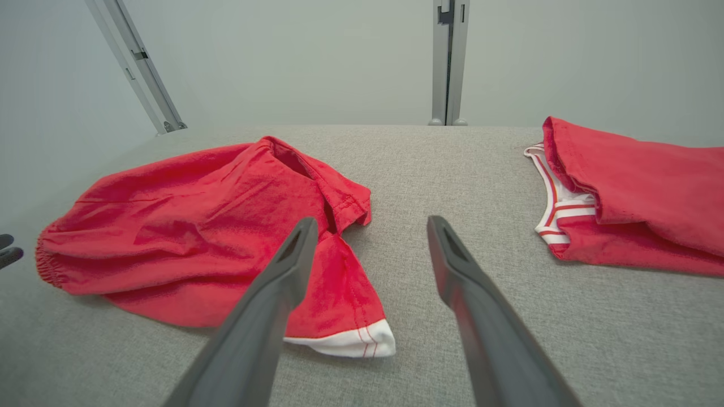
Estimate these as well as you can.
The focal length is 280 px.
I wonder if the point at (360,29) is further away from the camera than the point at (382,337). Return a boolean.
true
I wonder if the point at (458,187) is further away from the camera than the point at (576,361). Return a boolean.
true
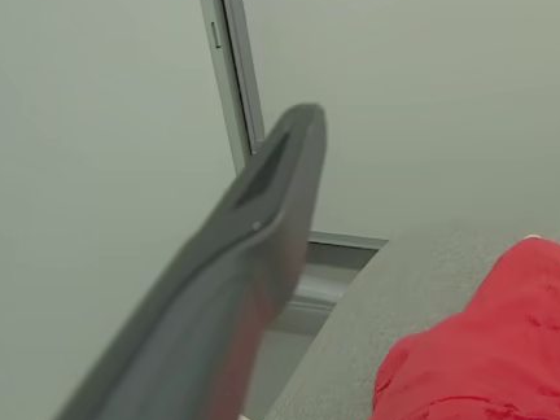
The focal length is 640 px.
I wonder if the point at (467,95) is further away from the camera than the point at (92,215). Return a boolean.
true
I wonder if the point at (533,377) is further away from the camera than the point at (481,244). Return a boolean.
false
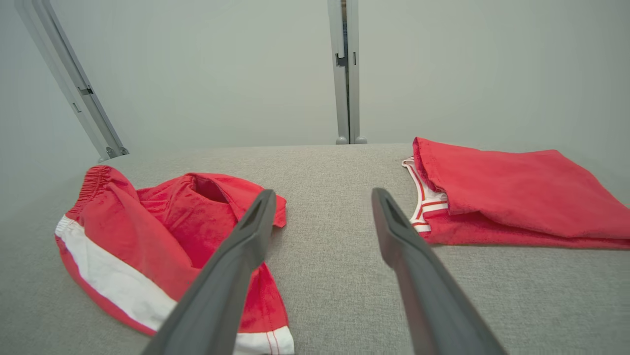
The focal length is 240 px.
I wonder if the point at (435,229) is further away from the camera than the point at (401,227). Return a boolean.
true
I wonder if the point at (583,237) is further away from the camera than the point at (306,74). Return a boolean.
false
